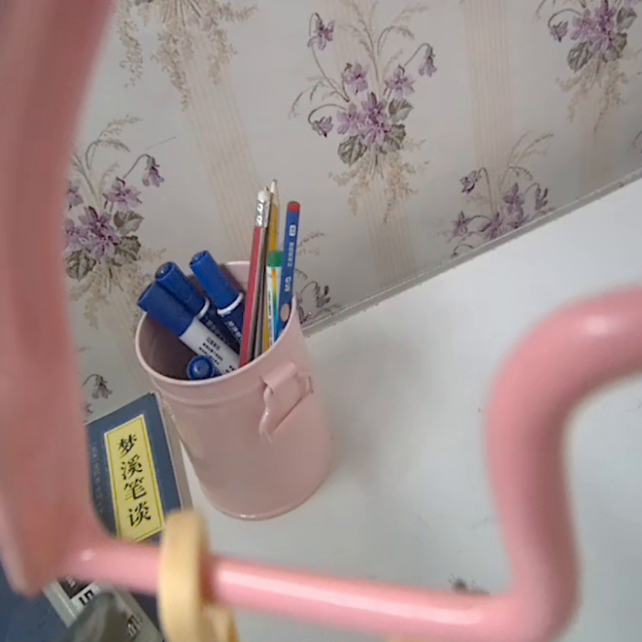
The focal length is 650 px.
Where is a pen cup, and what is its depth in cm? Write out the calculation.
Pixel: (249, 417)
Endpoints: (174, 425), (316, 387)
Size in the image = sqrt((316 - 174)^2 + (425 - 387)^2) = 147 px
True size: about 8.1 cm
Distance = focal length * true size / size in the image = 650 * 8.1 / 147 = 35.8 cm
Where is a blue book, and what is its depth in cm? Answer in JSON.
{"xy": [139, 489], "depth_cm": 42.1}
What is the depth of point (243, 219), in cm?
53.3
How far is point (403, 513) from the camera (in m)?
0.378
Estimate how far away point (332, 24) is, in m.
0.485
